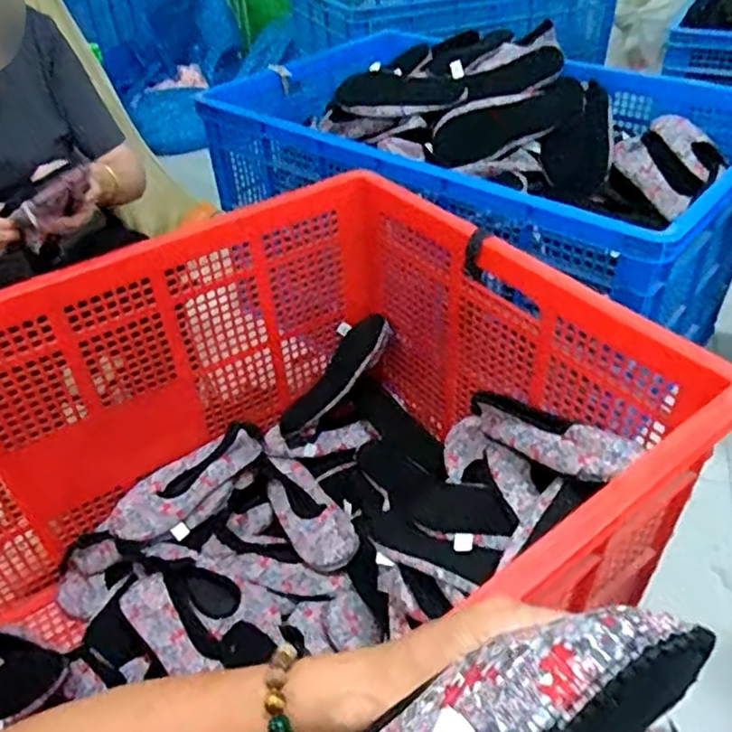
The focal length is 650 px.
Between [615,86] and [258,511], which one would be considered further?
[615,86]

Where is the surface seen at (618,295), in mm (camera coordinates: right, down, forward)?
(366, -101, 937)

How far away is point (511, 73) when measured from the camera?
139.2 centimetres

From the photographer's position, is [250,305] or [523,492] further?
[250,305]

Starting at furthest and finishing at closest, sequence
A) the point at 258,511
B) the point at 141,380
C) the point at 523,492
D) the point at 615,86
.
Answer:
the point at 615,86 → the point at 258,511 → the point at 141,380 → the point at 523,492

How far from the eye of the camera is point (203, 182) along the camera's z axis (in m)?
1.343

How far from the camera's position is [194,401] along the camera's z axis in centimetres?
105.0

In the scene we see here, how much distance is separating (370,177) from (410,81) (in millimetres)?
463

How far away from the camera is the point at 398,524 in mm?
1011

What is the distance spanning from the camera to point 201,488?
3.375 ft

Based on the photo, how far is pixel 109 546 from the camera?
100.4 centimetres

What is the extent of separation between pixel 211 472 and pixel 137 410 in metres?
0.154

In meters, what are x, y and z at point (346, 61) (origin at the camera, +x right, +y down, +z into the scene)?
(-0.060, -0.942, 2.005)

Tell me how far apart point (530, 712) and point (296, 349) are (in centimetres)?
94.4

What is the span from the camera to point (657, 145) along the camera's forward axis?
1.317 m

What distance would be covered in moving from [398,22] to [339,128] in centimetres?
113.3

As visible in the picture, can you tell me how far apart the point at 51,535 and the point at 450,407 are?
0.662 meters

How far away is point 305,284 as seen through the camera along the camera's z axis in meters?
1.072

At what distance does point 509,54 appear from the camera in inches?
55.28

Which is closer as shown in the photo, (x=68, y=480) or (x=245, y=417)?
(x=68, y=480)

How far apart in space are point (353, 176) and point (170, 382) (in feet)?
1.409

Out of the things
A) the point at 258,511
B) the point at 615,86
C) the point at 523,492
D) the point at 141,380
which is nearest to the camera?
the point at 523,492

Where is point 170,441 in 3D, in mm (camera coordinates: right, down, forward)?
(-319, 123, 1055)
